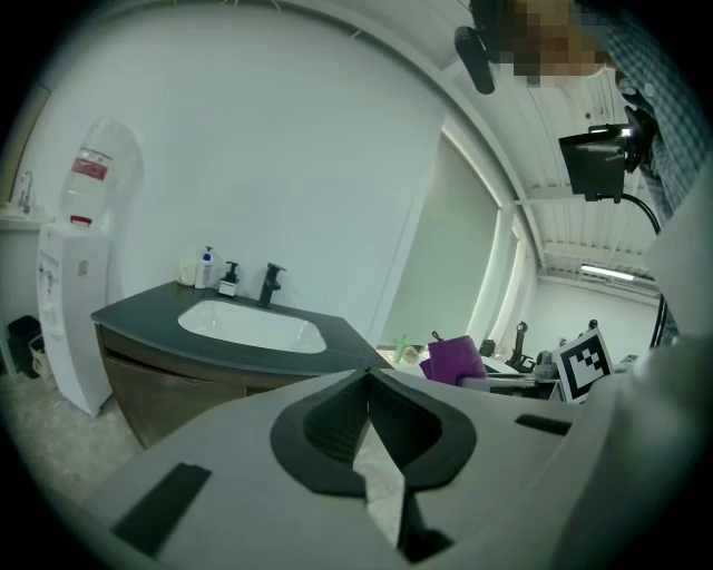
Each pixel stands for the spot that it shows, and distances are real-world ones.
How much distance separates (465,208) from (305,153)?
159.8 centimetres

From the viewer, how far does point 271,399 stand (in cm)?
6.7

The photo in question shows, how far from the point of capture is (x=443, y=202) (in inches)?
52.00

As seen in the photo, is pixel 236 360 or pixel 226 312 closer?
pixel 236 360

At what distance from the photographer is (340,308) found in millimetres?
894

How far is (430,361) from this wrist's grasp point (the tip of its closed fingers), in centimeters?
15.4

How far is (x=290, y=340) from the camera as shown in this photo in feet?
2.016

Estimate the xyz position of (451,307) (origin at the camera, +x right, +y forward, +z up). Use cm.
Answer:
(96.6, 166.4, -23.6)

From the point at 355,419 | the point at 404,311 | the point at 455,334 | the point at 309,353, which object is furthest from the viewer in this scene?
the point at 455,334

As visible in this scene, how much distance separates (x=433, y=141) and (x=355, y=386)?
5.106 feet

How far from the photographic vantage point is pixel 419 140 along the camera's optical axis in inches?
36.45

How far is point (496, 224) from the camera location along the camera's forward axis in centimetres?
194.3

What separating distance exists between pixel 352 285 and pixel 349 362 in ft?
1.631

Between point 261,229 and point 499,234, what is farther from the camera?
point 499,234

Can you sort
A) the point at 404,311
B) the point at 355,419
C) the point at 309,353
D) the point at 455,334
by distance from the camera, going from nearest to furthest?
1. the point at 355,419
2. the point at 309,353
3. the point at 404,311
4. the point at 455,334

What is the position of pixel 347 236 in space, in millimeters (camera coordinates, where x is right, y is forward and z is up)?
(-73, 838, 252)

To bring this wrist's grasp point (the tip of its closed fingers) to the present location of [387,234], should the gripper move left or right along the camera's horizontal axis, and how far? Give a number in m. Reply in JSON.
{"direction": "right", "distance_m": 0.142}

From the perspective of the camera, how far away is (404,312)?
132.2 centimetres

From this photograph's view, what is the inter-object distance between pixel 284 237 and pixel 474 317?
2444mm

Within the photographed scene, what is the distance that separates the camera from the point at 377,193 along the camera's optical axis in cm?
86.5

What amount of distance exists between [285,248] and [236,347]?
1.639 ft

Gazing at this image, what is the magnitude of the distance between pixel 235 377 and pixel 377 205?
949 mm

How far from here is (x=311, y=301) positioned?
816 mm

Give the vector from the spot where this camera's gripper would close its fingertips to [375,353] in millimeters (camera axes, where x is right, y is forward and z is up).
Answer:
(44, 458, -186)

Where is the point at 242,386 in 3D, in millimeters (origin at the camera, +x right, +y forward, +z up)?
(-271, 302, -231)

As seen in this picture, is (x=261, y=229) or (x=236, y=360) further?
(x=261, y=229)

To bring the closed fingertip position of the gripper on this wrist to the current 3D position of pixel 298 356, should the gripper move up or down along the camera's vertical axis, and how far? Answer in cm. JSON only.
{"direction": "down", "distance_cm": 13.3}
